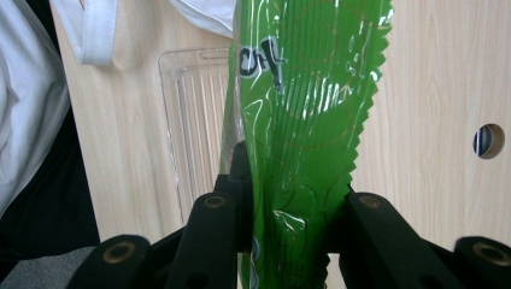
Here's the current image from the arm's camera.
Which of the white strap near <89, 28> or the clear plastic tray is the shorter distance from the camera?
The white strap
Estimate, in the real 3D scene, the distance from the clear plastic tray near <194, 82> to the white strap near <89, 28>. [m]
0.107 m
